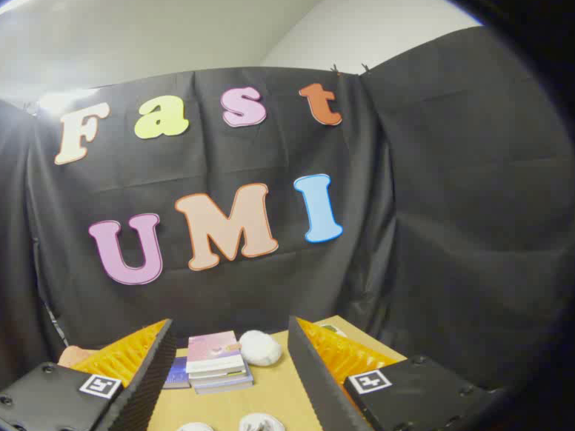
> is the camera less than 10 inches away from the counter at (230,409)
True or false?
False.
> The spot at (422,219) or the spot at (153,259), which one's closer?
The spot at (153,259) is closer.
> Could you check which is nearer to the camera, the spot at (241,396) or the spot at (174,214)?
The spot at (241,396), I think.
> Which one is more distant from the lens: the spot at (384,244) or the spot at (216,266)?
The spot at (384,244) is farther.
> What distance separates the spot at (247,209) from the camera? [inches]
Maybe 36.7 inches.
